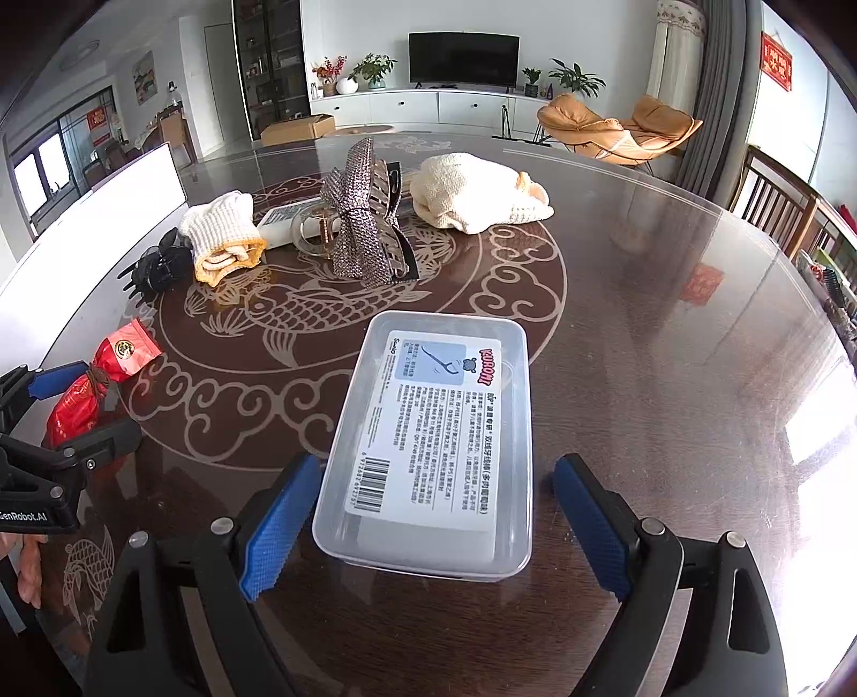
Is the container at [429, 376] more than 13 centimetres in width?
No.

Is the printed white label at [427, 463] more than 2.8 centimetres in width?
Yes.

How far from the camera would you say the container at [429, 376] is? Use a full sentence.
The distance between the lens and the container at [429, 376] is 10.5 centimetres.

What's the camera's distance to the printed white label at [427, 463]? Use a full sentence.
Relative to the camera, the printed white label at [427, 463] sits at a depth of 8.9 centimetres.

